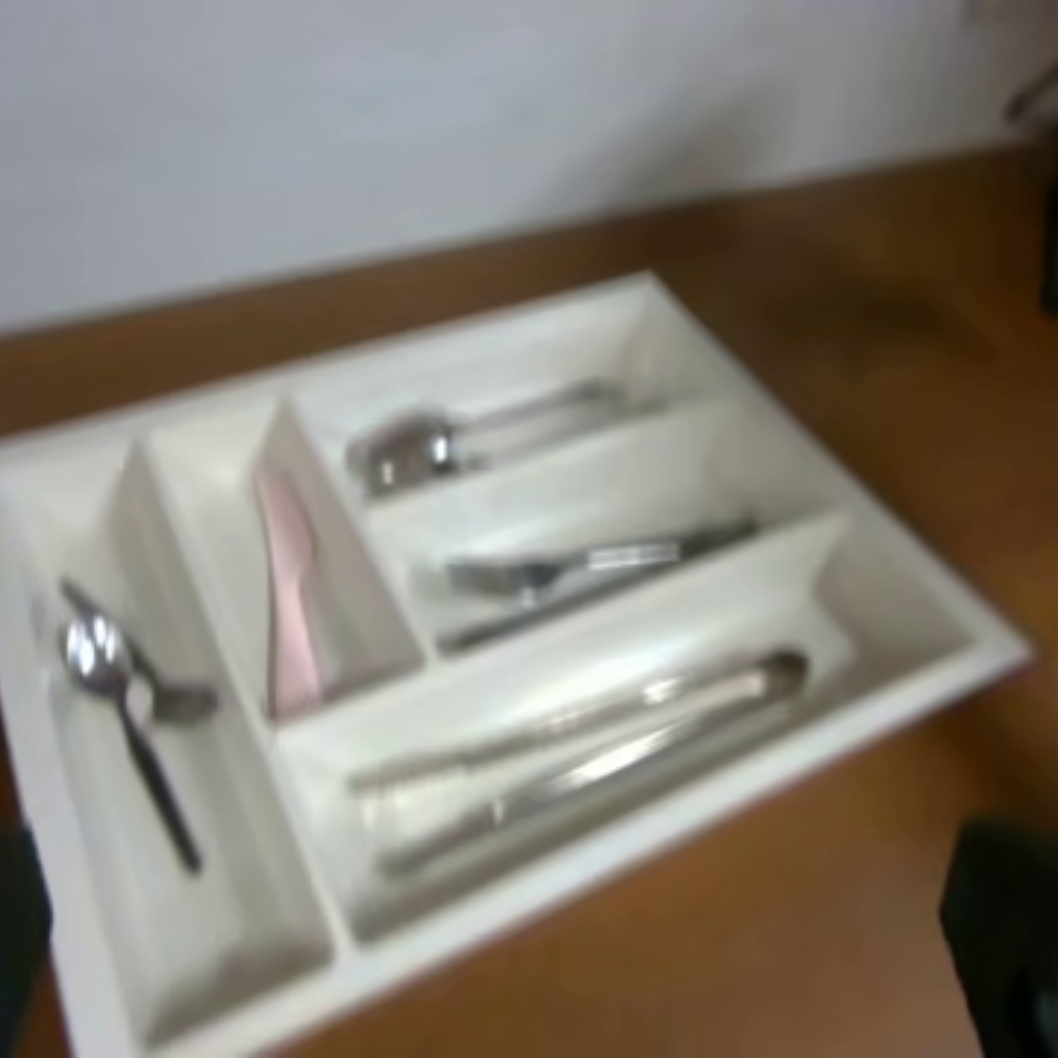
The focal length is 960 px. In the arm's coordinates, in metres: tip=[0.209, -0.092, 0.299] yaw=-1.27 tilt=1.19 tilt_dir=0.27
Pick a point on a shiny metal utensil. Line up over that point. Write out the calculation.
Shiny metal utensil: at (633, 753)
Going straight down, the gripper lands: below the image
Offset right in the image: about 0.086 m
Offset up in the image: about 0.187 m
Image right, in the arm's axes = (cos(yaw), sin(yaw)) = (cos(-1.27), sin(-1.27)) = (0.296, -0.955)
Image up, in the arm's axes = (-sin(yaw), cos(yaw)) = (0.955, 0.296)
Move = offset right * image right + offset up * image up = 0.086 * (0.296, -0.955) + 0.187 * (0.955, 0.296) = (0.204, -0.027) m
Goal = tip + move = (0.209, -0.092) + (0.204, -0.027) = (0.413, -0.119) m
Distance to move = sqrt(0.204^2 + (-0.027)^2) = 0.206 m
Lined up before the move (within 0.02 m)? 0.206 >= 0.02, so no
